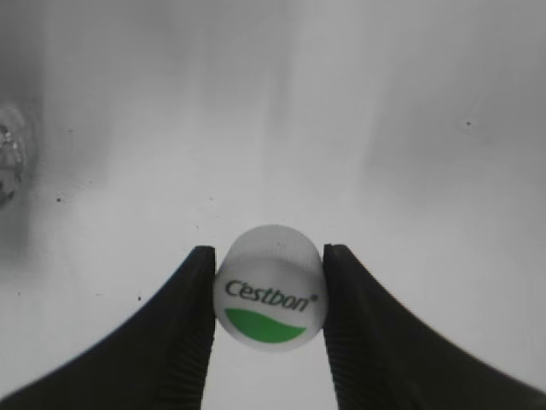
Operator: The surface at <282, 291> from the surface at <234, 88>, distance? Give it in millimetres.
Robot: 85 millimetres
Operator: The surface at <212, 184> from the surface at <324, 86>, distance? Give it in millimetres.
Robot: 59 millimetres
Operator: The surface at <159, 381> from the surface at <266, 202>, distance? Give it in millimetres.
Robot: 108 millimetres
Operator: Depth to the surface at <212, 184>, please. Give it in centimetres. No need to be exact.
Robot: 17 centimetres
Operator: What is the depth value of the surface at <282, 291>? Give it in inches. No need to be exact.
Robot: 4 inches
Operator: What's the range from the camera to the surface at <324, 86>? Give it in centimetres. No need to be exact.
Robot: 15 centimetres
